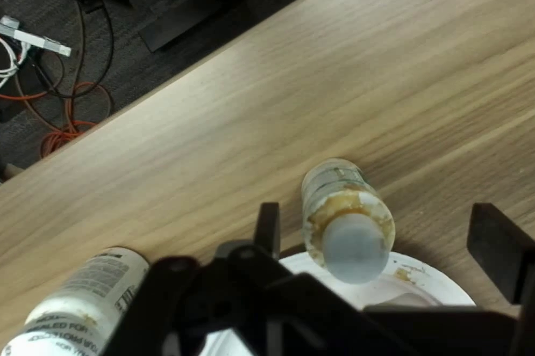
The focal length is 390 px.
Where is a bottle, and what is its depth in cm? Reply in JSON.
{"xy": [347, 231], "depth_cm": 15.6}
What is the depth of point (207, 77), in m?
0.235
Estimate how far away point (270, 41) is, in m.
0.231
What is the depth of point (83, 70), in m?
1.262
